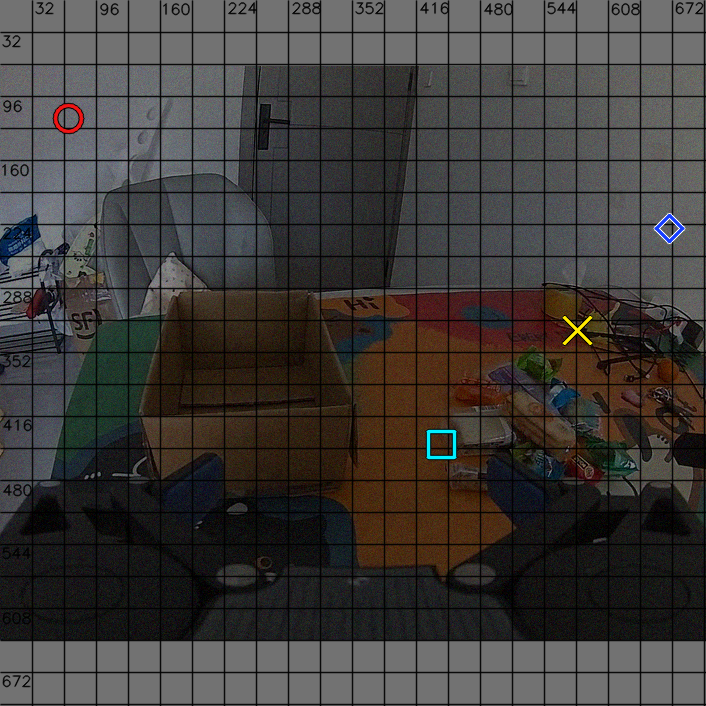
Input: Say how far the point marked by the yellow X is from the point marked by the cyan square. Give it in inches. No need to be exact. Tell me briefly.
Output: About 18 in apart.
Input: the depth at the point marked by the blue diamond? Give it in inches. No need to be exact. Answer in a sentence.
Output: The point marked by the blue diamond sits about 29 in away.
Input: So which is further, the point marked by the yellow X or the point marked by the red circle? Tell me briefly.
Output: The point marked by the red circle is further.
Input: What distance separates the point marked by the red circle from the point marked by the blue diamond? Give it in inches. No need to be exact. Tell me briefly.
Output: Around 90 in, point to point.
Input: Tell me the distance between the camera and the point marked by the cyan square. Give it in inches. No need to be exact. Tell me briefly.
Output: It's about 16 in away.
